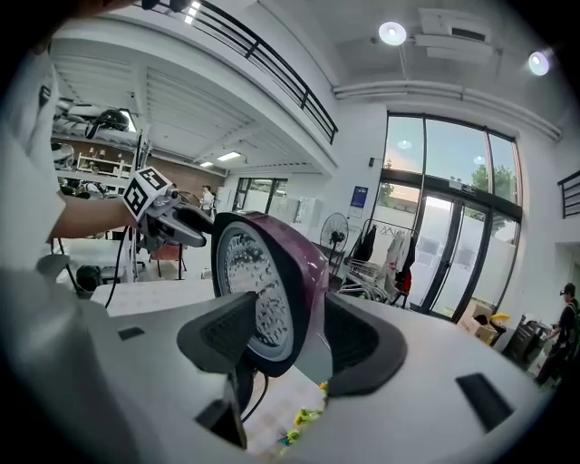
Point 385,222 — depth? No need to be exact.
2.5 meters
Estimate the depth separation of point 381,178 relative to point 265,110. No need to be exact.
1.2 meters
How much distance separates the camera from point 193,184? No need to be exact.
5.0 meters
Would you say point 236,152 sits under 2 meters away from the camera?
No
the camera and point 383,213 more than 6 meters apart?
No
